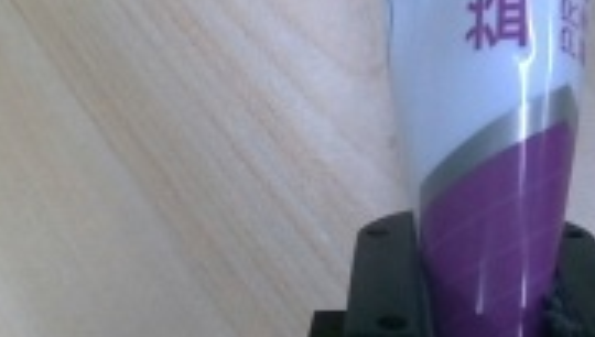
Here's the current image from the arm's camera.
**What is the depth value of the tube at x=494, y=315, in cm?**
roughly 8.0 centimeters

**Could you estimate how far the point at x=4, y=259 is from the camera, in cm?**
roughly 14.6 centimeters

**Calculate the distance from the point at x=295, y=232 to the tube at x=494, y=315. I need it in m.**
roughly 0.058 meters

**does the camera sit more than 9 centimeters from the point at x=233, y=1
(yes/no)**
yes

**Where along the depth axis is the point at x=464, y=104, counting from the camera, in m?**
roughly 0.084 meters

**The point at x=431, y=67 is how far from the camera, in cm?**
roughly 8.7 centimeters

